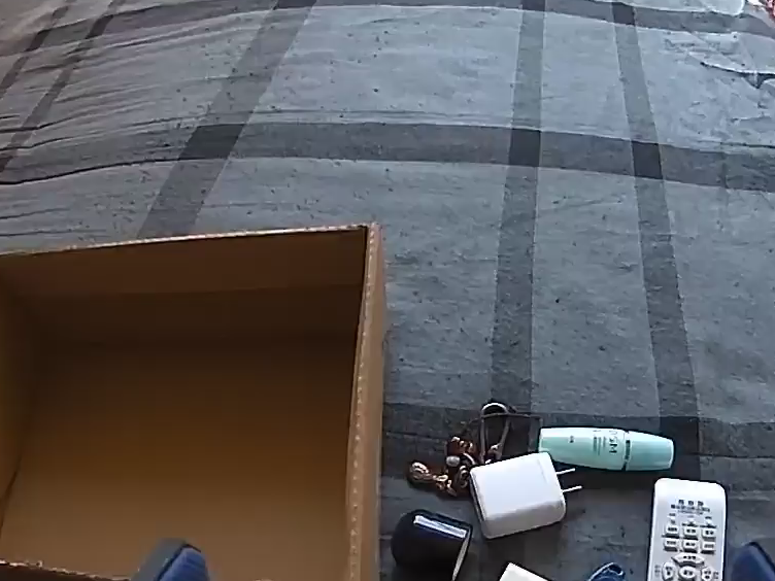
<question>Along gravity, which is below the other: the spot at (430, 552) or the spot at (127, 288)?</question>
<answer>the spot at (430, 552)</answer>
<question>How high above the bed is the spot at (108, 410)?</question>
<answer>0.0 centimeters</answer>
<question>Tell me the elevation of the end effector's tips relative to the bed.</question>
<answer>24.8 centimeters</answer>
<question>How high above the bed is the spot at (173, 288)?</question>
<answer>7.1 centimeters</answer>
